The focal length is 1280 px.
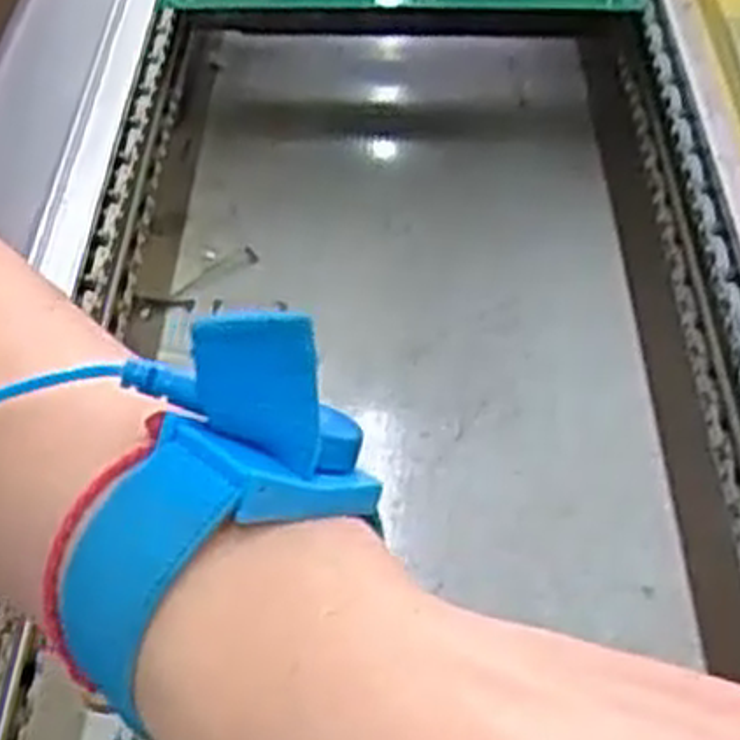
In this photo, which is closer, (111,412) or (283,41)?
(111,412)

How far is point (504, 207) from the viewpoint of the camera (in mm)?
536

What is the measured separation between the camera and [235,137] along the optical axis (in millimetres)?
583

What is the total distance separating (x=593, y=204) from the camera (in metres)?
0.53

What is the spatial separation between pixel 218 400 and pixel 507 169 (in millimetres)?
385

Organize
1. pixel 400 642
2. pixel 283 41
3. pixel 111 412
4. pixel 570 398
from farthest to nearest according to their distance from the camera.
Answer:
pixel 283 41 → pixel 570 398 → pixel 111 412 → pixel 400 642

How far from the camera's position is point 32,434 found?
0.684 ft

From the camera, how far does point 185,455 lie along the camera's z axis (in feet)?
0.64

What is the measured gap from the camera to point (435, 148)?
597 millimetres

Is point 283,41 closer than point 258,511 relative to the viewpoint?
No

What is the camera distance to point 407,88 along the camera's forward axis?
0.65 m

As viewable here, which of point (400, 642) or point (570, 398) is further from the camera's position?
point (570, 398)

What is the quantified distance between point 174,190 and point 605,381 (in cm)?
19.9

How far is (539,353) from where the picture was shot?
0.47m

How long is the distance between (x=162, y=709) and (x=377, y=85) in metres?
0.51

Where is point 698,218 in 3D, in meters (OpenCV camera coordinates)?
(0.093, -0.043, 0.368)

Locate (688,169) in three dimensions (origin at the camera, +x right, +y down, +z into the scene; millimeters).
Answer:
(93, -59, 383)

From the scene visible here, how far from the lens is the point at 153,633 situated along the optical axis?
18.1cm

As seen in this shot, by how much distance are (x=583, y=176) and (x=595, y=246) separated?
0.05m

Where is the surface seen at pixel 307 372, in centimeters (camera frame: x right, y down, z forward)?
(-1.0, 0.0, 19.5)

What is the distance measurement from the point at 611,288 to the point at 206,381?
12.17 inches

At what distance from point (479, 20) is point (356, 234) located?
12.7cm

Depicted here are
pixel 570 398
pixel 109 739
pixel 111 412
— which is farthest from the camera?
pixel 570 398
